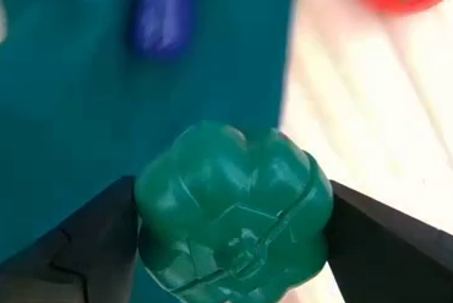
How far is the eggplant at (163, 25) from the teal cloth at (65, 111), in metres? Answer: 0.070 m
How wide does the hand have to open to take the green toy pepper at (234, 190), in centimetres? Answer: 4.2 cm
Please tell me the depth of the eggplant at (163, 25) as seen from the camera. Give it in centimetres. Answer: 21.9 cm
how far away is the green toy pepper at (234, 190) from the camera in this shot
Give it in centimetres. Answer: 8.7 cm
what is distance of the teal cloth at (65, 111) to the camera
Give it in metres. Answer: 0.202 m
